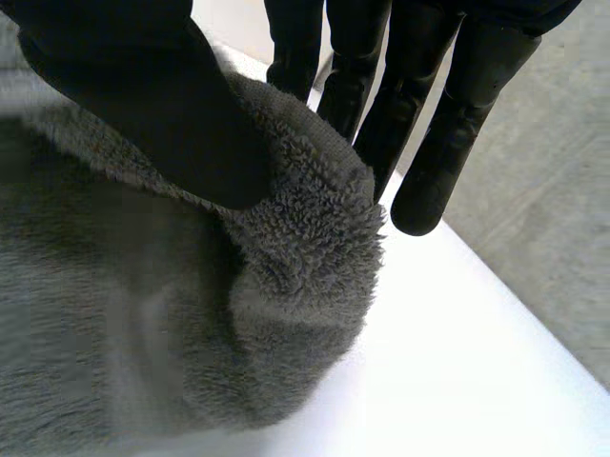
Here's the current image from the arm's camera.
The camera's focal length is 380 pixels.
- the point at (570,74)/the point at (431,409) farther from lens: the point at (570,74)
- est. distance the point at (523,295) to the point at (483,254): 0.09 m
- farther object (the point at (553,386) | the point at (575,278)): the point at (575,278)
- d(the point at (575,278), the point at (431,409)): 0.42 m
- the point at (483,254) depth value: 0.63 m
